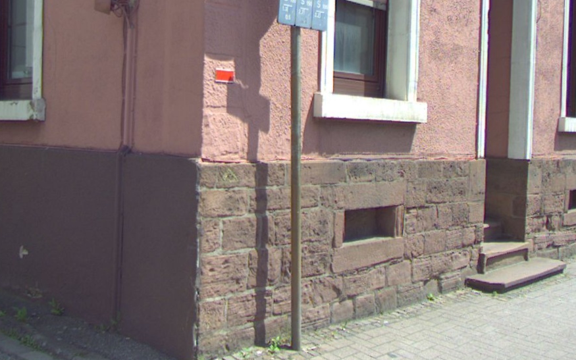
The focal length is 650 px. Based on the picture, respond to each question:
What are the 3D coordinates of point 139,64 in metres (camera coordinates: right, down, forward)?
(-0.93, -0.70, 4.01)

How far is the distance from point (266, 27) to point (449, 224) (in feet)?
8.95

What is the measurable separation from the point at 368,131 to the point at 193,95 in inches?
65.9

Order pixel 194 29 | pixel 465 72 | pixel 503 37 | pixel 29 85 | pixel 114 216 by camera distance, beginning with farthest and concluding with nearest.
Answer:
pixel 503 37
pixel 465 72
pixel 29 85
pixel 114 216
pixel 194 29

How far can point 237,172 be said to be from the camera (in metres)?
3.83

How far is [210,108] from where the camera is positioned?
3.68m

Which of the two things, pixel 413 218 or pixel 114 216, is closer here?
pixel 114 216

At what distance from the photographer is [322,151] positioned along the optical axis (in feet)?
14.9

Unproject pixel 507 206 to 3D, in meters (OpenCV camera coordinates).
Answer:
(2.24, 0.26, 7.36)

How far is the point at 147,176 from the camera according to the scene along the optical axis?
3906 millimetres

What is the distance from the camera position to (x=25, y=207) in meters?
4.79

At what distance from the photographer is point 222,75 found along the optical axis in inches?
147

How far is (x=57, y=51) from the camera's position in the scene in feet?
15.0

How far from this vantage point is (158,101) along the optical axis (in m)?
3.91

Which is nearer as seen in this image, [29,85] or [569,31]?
[29,85]

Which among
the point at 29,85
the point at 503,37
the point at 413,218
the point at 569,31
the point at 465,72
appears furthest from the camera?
the point at 569,31

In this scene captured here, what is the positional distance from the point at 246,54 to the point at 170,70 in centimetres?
46

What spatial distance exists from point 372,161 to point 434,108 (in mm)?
1018

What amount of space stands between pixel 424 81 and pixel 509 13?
233 centimetres

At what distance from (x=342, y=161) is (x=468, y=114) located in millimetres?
1943

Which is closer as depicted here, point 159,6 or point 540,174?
point 159,6

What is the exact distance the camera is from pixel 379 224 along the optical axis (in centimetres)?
537

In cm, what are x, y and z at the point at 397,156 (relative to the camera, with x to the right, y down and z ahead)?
(82, -18, 522)
